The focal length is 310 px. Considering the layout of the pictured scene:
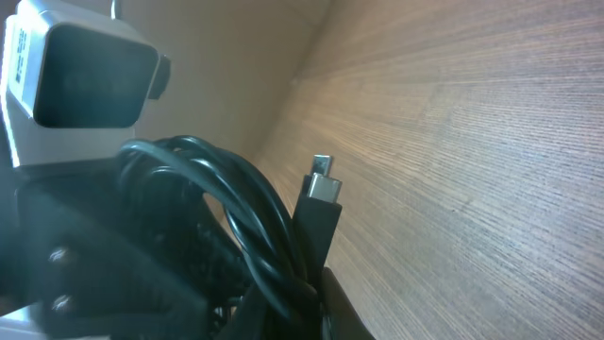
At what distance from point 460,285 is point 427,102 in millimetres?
179

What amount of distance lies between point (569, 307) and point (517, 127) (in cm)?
11.6

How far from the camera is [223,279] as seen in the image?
120mm

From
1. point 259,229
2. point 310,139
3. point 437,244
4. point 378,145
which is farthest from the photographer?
point 310,139

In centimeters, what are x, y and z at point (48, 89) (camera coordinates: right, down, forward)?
(-9.3, -3.0, 11.3)

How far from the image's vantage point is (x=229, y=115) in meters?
0.84

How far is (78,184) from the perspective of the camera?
0.12m

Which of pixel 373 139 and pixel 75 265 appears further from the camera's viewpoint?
pixel 373 139

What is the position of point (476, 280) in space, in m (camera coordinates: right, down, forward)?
(0.112, 0.070, 0.193)

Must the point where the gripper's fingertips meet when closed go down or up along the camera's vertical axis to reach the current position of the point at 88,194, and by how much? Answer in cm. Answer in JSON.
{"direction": "up", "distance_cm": 2.5}

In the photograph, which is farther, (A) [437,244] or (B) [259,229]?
(A) [437,244]

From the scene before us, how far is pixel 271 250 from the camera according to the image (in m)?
0.08

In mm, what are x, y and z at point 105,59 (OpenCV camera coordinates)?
(-76, -43, 120)

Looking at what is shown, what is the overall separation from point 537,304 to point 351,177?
23.3 centimetres

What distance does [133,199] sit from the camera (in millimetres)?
122

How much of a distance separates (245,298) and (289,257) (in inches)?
0.63

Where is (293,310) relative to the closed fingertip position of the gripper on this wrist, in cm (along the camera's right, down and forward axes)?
(-0.1, 0.1, -1.8)

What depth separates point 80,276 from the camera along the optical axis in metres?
0.11

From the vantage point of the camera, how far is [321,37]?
77.7 cm

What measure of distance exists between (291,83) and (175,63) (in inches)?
12.13

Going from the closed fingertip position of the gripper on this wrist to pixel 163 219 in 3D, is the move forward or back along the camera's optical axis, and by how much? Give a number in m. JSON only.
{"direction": "forward", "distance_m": 0.031}

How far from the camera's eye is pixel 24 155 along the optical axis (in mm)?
123

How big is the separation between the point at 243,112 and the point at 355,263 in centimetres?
63.9

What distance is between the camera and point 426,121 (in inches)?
11.67

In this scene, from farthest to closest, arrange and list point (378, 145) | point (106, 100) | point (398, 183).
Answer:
point (378, 145)
point (398, 183)
point (106, 100)

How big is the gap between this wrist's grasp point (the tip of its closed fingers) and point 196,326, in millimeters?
38
